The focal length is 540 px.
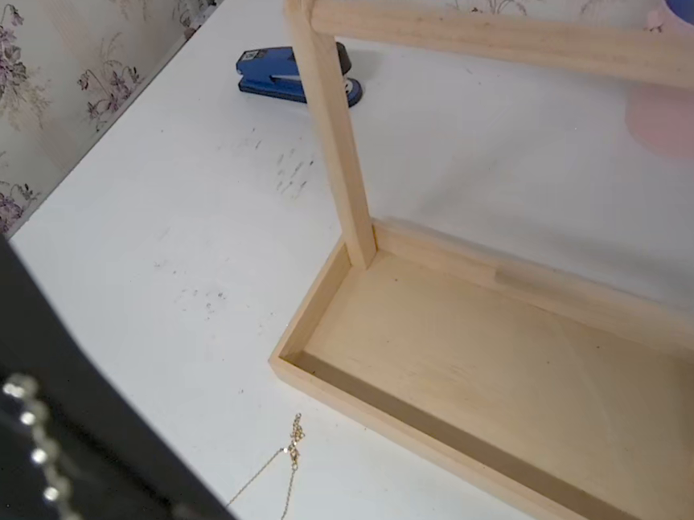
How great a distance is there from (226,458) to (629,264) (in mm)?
352

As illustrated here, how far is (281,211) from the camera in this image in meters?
0.55

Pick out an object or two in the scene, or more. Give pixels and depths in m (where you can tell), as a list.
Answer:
- stapler [287,79]
- stand [343,157]: 0.391 m

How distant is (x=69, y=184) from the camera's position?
2.058 ft

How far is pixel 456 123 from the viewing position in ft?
1.91

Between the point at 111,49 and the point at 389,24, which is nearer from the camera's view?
the point at 389,24

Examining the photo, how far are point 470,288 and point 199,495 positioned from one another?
1.406ft

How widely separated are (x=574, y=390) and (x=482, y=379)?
0.201 ft

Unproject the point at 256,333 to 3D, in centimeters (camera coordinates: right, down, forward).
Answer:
(-8.5, 6.3, 48.4)

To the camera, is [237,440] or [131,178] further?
[131,178]

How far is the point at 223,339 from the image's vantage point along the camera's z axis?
48.6 cm

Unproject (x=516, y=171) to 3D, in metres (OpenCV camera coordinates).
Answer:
(0.151, -0.075, 0.537)

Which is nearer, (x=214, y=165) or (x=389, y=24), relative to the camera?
(x=389, y=24)

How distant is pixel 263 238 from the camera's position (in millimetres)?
540

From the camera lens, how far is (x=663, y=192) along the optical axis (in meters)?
0.50

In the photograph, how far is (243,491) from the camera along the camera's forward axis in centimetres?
41.2

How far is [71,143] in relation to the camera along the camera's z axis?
0.72 m

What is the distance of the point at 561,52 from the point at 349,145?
15.9 centimetres
